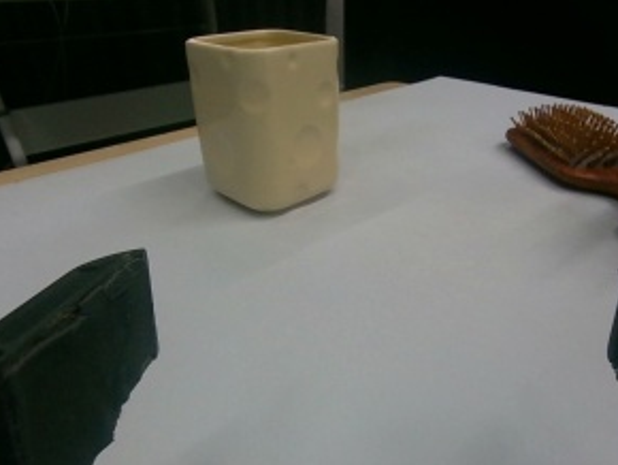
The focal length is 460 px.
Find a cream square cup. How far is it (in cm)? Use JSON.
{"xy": [261, 71], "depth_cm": 27.6}
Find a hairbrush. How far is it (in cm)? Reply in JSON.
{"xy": [582, 148], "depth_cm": 37.8}
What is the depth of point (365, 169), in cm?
40.7
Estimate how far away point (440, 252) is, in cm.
29.1
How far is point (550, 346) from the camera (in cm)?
22.0
